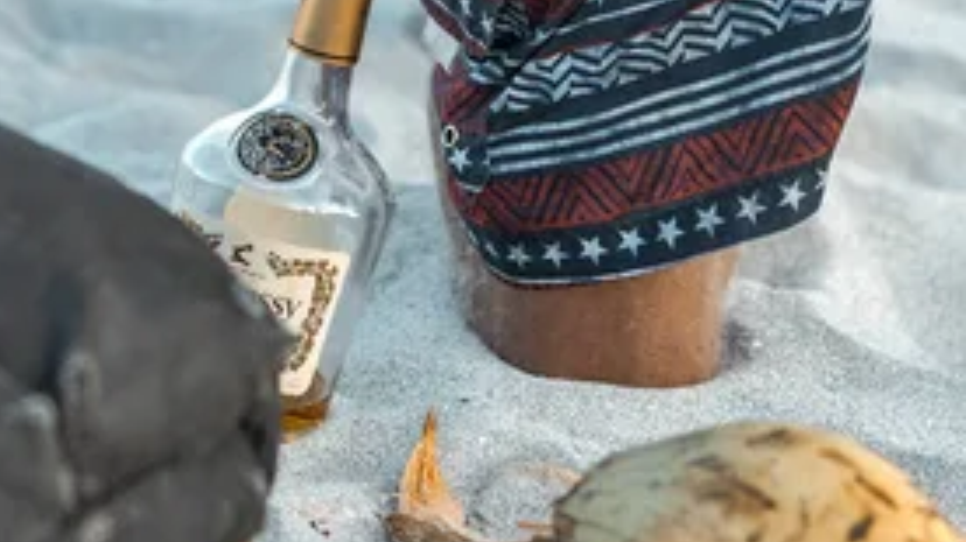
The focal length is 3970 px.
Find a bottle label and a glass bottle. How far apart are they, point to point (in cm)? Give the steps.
Bottle label: at (288, 291), depth ≈ 187.8 cm
Glass bottle: at (306, 159), depth ≈ 191.7 cm
Gap in the image plane ≈ 6.4 cm
Depth gap = 191.7 - 187.8 = 3.9 cm
Straight-line distance = √(gap in the image plane² + depth gap²) = √(6.4² + 3.9²) = 7.5 cm
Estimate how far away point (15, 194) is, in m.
1.588
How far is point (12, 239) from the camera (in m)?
1.574
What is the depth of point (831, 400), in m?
1.993
